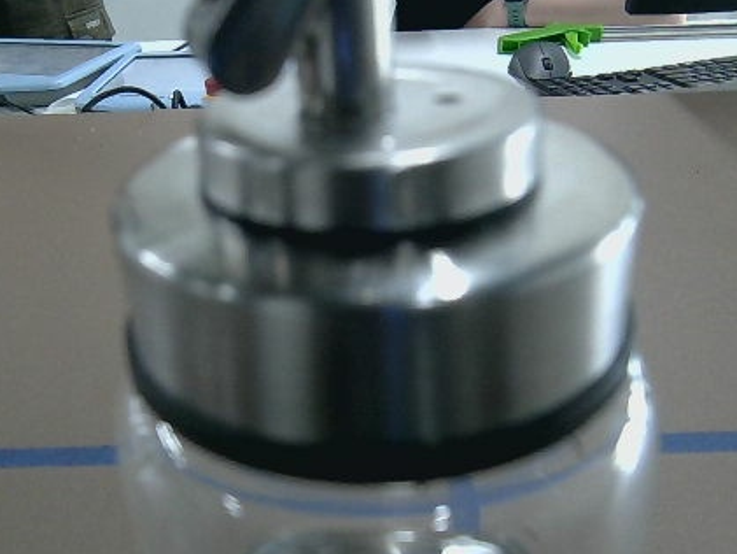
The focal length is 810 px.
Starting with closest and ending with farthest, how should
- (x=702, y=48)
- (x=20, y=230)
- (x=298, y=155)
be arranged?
(x=298, y=155) → (x=20, y=230) → (x=702, y=48)

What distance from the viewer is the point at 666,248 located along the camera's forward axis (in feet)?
1.39

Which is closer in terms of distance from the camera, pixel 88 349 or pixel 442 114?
pixel 442 114

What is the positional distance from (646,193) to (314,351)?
337 millimetres

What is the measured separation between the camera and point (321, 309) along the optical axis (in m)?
0.19

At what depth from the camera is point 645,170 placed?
0.51 metres

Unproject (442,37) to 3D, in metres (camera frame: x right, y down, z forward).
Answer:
(0.112, -0.365, 1.250)

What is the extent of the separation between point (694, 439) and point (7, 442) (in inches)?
9.88

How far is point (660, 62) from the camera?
107.4 centimetres

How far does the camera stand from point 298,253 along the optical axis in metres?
0.20

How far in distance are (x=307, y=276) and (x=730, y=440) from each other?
0.609 ft

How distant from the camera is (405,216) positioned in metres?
0.20

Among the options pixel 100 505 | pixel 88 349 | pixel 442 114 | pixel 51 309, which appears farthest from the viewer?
pixel 51 309

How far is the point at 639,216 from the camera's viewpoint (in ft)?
1.44

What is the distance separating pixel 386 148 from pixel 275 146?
25 millimetres

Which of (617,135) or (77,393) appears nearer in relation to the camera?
(77,393)

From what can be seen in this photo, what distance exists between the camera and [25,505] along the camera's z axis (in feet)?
0.88

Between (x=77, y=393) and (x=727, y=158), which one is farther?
(x=727, y=158)

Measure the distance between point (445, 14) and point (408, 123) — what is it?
4.016ft

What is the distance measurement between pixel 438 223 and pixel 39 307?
24.7 centimetres

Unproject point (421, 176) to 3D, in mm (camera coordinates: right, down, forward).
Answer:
(12, -24, 193)

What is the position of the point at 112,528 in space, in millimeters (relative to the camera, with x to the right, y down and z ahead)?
(-83, 82, 258)

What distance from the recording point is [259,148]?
0.19m
